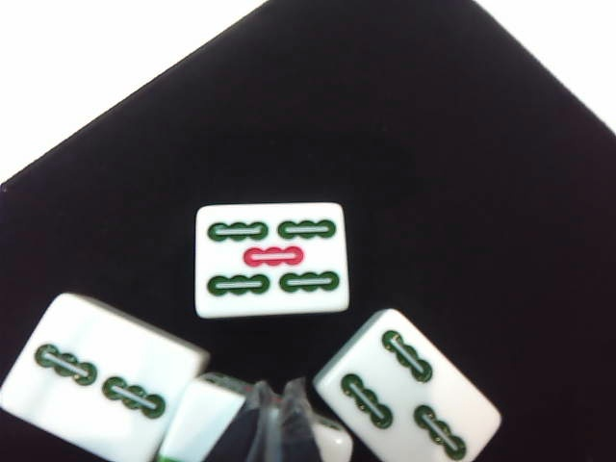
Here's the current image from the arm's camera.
In reality, the mahjong tile at pixel (270,259) is 44mm wide.
